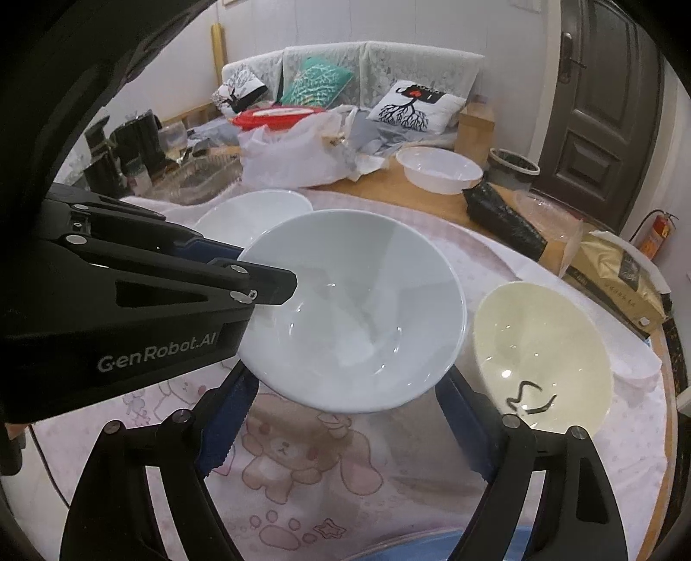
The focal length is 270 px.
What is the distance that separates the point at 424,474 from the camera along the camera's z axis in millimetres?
138

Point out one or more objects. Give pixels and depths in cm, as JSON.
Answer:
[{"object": "bowl", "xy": [358, 302], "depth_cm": 17.3}]

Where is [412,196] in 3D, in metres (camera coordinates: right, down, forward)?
(0.100, -0.143, 0.364)

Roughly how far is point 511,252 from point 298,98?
156.2 cm

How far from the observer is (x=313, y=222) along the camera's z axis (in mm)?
159

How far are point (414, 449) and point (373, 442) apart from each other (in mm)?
28

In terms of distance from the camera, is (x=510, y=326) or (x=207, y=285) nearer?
(x=207, y=285)

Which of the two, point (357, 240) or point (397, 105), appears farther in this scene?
point (397, 105)

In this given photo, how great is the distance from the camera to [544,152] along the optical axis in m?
1.179

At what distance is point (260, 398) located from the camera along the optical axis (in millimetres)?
177

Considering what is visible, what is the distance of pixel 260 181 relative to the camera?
0.338 metres

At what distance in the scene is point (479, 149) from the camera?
28.16 inches

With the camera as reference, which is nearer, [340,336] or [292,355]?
[292,355]

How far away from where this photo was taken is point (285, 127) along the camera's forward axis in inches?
12.45

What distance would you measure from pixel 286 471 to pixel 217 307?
0.138 metres

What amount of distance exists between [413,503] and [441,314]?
0.122m

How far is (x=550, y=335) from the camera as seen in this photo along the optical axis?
15.8cm

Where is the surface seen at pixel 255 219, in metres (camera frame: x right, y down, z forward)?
(-0.095, -0.080, 0.267)
